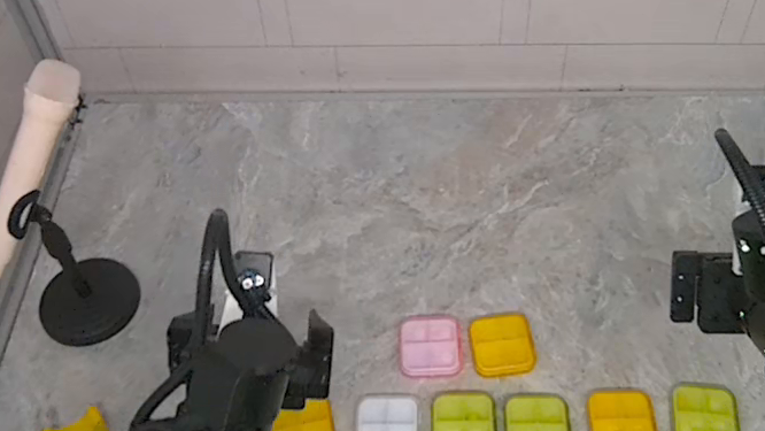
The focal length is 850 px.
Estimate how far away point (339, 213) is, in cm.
109.9
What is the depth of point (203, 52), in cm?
121.2
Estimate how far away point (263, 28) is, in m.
1.174
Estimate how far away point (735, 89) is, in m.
1.255
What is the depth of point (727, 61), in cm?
123.1
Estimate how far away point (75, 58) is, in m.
1.201
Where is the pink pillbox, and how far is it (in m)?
(430, 345), 0.956 m
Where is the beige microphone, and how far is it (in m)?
(49, 98), 0.798 m
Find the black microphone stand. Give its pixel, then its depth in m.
(83, 293), 0.991 m
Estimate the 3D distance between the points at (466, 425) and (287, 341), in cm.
34.9
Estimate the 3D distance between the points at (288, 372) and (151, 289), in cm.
47.7
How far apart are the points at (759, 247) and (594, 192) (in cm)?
53.2
